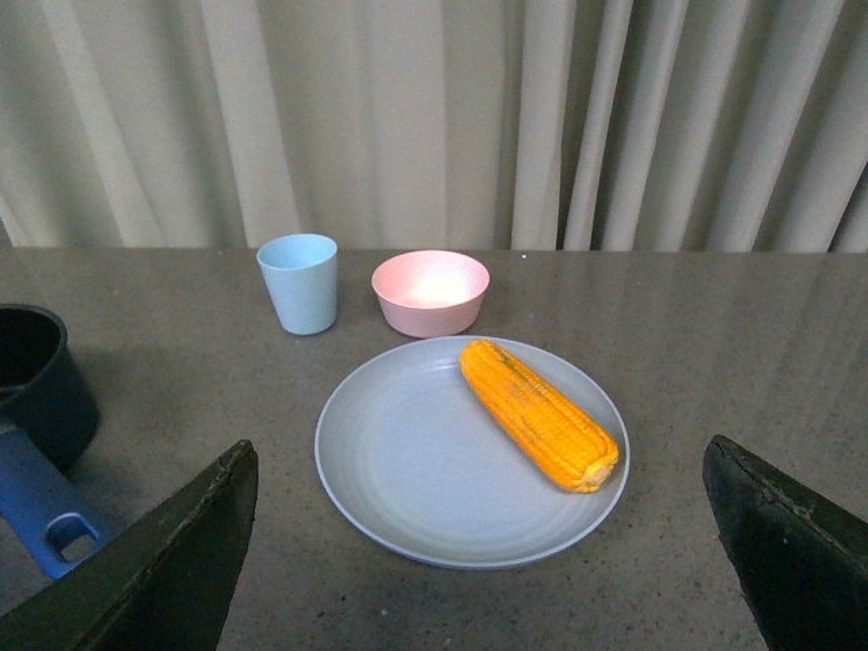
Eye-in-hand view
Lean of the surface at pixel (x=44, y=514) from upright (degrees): 79
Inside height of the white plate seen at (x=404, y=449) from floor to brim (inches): 1.0
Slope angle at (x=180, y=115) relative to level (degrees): 86
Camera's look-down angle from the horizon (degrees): 33
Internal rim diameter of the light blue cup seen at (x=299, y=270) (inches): 2.7
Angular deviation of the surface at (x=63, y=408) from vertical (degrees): 5
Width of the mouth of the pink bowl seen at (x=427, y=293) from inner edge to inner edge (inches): 4.3
